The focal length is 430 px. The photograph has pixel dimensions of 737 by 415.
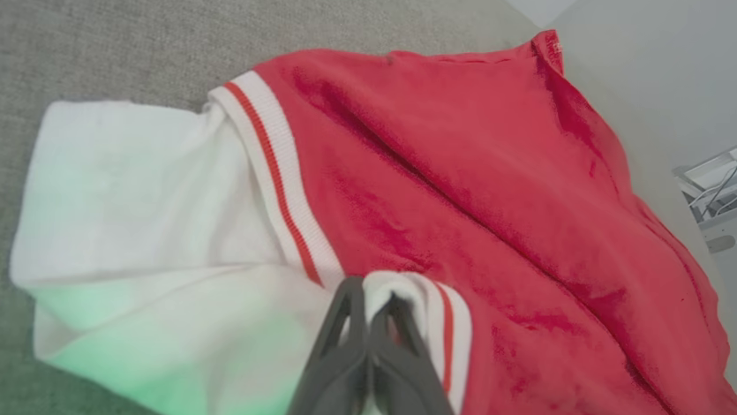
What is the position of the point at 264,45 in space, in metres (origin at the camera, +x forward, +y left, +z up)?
(0.174, 0.042, 0.065)

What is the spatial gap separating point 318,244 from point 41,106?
0.089 meters

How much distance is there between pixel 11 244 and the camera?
10.5 centimetres

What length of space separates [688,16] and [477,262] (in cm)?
82.8

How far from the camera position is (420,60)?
228 millimetres

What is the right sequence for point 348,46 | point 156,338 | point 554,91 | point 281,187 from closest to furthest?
point 156,338, point 281,187, point 348,46, point 554,91

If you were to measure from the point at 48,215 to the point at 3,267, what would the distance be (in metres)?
0.016

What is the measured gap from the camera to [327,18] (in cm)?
20.5

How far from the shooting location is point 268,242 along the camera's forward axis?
0.468 feet

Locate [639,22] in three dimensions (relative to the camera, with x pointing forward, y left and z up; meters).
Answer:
(0.731, -0.466, 0.319)

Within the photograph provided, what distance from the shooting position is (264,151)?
14.7 cm

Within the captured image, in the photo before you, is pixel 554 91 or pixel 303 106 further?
pixel 554 91

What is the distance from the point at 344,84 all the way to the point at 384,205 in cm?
5.1

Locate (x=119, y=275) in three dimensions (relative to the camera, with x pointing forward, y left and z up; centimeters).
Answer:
(11.4, 6.6, -1.8)

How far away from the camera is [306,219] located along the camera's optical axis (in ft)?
0.491

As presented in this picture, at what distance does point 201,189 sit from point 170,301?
0.119 ft

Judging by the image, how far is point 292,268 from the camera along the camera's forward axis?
0.454 ft

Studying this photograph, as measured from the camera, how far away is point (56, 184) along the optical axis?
115 millimetres

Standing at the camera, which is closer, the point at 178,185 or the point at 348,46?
the point at 178,185

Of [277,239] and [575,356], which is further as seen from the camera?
[575,356]

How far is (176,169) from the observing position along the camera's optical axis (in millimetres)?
131

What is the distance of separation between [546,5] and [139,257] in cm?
72.1

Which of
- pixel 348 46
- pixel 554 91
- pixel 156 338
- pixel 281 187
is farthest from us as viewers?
pixel 554 91
